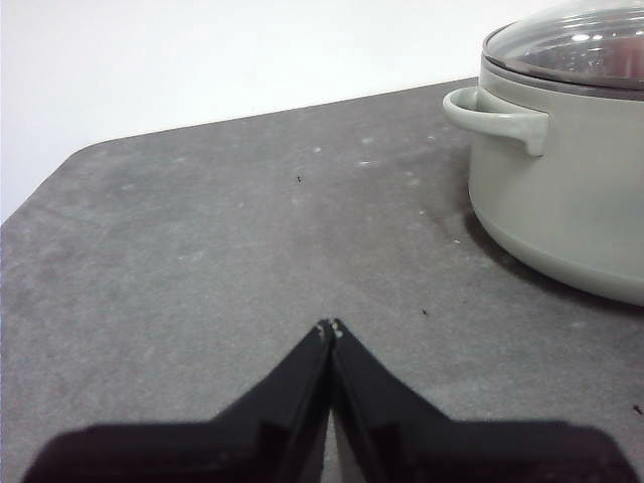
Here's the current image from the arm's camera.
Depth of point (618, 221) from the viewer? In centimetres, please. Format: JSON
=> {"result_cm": 24.4}
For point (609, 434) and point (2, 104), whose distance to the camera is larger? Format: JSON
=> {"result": "point (2, 104)"}
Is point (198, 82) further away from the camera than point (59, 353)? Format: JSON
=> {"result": true}
